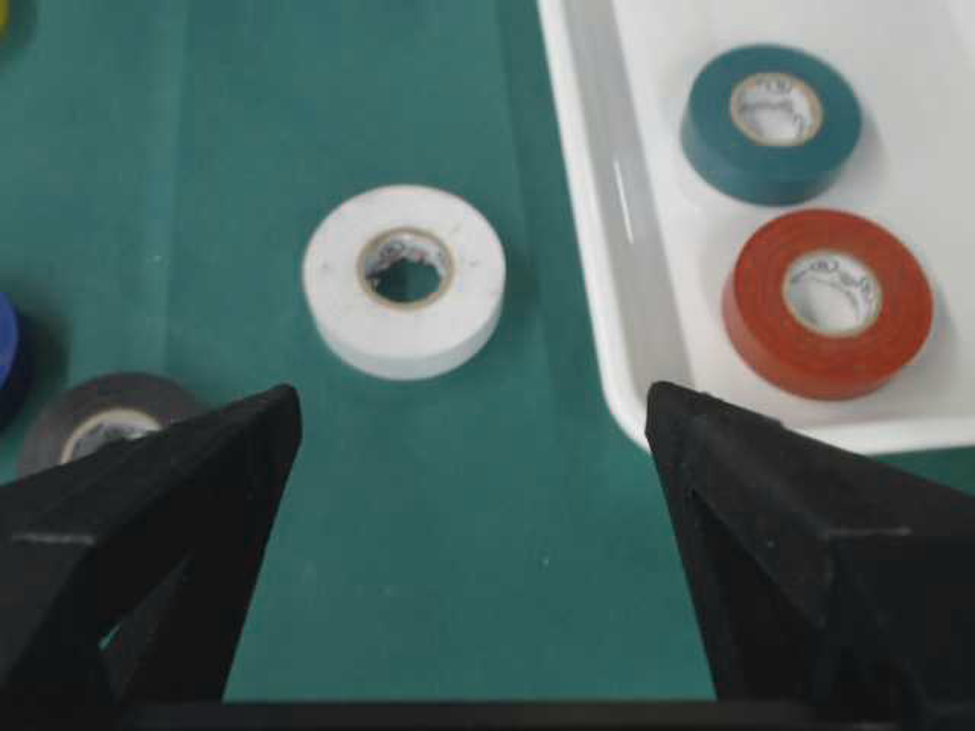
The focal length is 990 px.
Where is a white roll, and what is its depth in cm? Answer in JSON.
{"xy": [401, 341], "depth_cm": 35.9}
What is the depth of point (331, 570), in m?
0.339
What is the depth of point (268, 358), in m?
0.373
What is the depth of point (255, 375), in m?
0.370
